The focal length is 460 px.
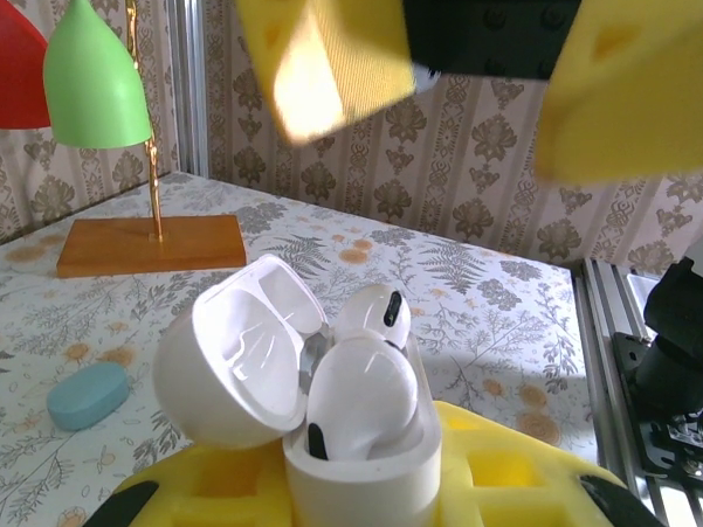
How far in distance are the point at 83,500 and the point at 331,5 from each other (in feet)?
1.166

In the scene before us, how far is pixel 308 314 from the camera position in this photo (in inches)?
3.64

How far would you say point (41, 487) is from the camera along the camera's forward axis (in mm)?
317

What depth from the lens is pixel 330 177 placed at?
0.820m

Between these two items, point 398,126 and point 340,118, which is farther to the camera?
point 398,126

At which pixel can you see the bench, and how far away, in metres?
(474, 319), 0.549 metres

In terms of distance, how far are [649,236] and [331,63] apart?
740 millimetres

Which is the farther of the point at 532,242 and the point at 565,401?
the point at 532,242

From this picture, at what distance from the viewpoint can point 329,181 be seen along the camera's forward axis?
82.4 cm

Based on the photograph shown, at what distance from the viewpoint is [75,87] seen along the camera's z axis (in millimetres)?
383

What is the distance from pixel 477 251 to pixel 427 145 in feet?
0.624

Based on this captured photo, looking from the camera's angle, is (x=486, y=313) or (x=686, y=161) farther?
(x=486, y=313)

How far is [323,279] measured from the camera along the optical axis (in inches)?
23.12

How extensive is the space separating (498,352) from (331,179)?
1.482 feet

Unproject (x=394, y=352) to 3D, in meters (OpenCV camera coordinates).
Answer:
(0.006, 0.012, 0.064)

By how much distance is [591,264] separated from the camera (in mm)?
708

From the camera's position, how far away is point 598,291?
63.8cm

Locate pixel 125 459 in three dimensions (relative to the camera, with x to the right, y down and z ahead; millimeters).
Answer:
(-169, 147, 341)

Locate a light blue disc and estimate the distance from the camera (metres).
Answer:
(87,395), 0.358 metres
